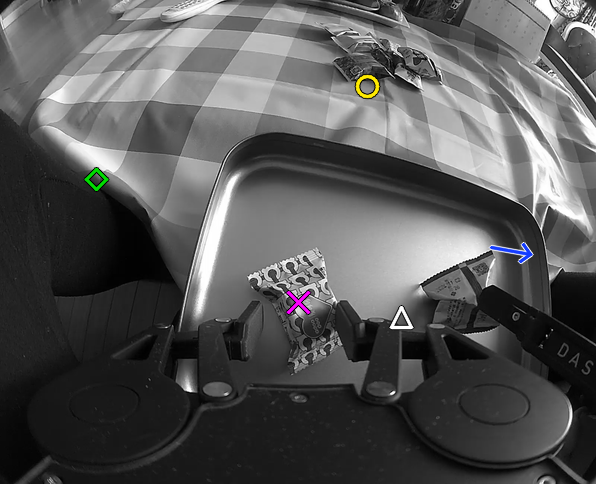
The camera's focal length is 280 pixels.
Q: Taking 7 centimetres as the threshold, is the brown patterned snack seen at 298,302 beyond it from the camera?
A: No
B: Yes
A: B
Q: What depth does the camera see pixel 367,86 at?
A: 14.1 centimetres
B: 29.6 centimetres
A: B
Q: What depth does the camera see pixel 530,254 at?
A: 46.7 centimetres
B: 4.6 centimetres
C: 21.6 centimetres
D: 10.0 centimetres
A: C
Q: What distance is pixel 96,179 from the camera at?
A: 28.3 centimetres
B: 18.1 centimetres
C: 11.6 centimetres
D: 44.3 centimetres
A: B
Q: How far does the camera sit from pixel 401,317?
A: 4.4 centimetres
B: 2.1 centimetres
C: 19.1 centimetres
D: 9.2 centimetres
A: C
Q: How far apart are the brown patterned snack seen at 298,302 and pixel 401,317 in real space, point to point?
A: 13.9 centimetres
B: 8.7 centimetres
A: B
